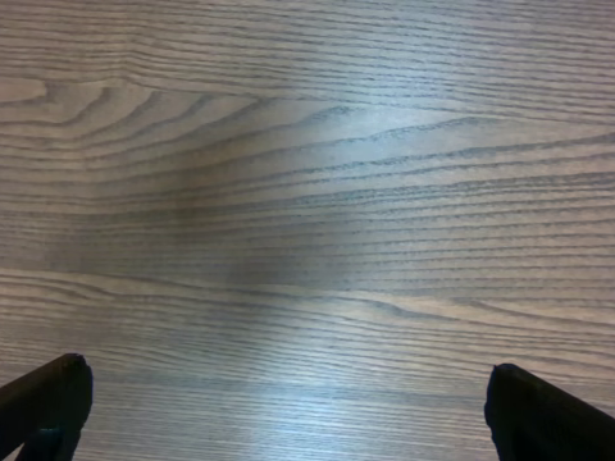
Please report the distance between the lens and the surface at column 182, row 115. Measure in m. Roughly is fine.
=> Approximately 0.26 m.
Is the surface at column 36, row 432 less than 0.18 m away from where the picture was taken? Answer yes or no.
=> Yes.
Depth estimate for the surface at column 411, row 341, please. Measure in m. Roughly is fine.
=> Looks like 0.29 m.
